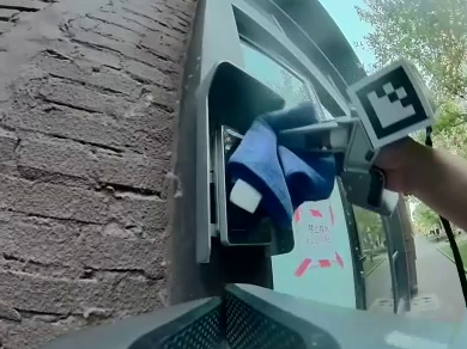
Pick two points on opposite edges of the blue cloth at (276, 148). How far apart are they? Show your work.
Physical size ≈ 13.8 cm
Edge pixels: (255, 120), (317, 200)
Size in pixels = sqrt((317 - 255)^2 + (200 - 120)^2) = 101 px
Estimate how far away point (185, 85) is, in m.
0.363
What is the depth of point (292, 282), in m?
0.534
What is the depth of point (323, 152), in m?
0.210
